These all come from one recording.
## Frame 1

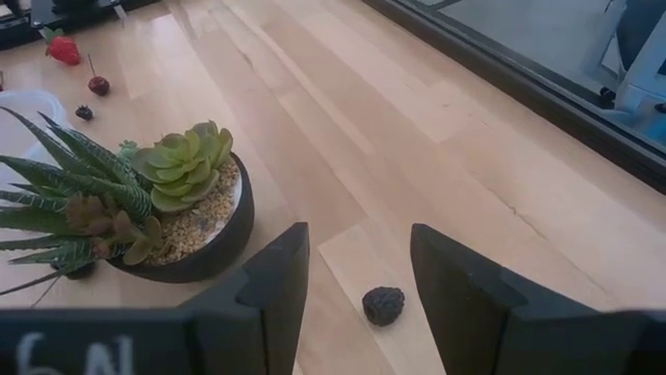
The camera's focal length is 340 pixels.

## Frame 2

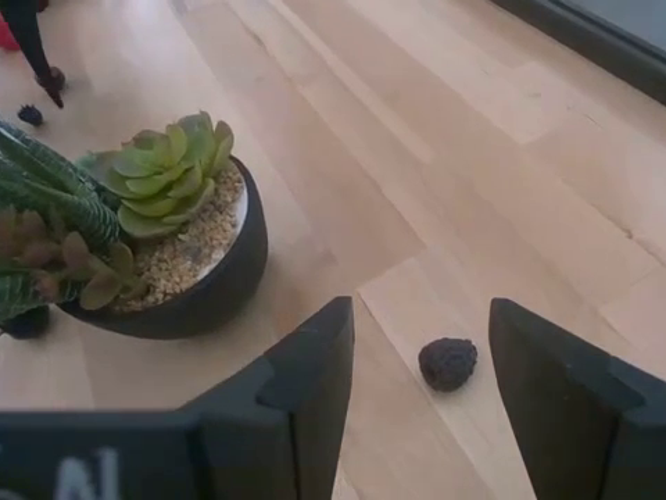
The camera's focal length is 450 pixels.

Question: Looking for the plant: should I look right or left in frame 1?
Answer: left

